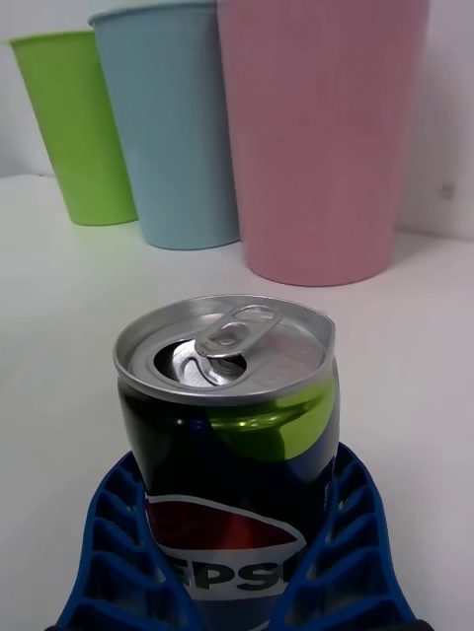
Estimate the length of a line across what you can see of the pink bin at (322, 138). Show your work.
Real span: about 14.1 cm
Edges: (231, 143), (407, 143)
Span in the image = 407 - 231 = 176 px
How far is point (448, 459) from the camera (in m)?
0.19
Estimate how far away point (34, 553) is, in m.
0.17
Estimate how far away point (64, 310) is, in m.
0.35
